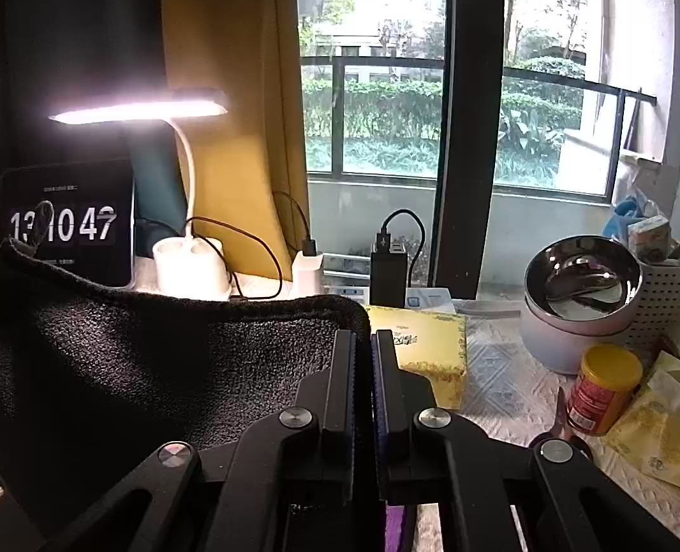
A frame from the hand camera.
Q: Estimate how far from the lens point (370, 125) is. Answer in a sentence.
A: Looking through the camera, point (370, 125) is about 192.2 cm away.
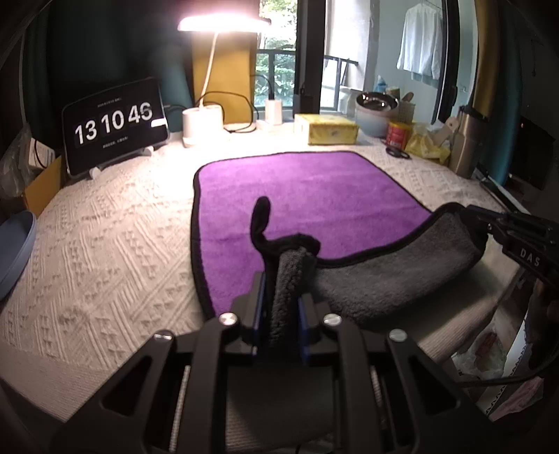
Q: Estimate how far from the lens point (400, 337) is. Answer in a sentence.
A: Looking through the camera, point (400, 337) is about 6.4 cm away.
